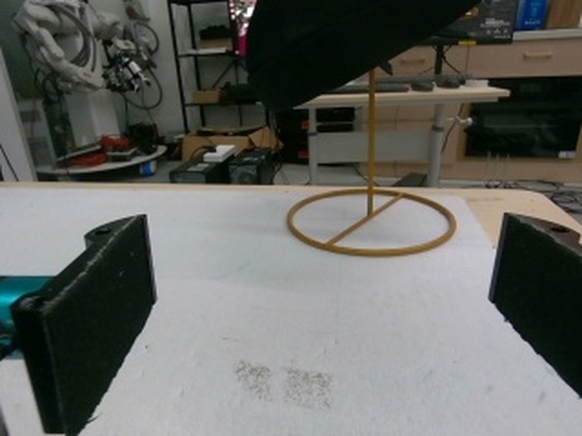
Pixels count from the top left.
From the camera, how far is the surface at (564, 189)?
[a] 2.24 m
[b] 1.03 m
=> a
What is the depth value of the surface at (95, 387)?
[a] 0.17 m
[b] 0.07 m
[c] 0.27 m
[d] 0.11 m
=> b
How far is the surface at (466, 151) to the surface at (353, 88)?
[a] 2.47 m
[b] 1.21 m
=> b
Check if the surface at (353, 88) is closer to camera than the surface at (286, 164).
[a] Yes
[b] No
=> a
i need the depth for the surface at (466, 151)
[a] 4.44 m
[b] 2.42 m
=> b
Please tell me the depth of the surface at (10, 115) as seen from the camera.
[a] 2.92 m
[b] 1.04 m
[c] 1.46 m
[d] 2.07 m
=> d
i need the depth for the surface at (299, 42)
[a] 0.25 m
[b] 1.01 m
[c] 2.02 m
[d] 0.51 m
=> a
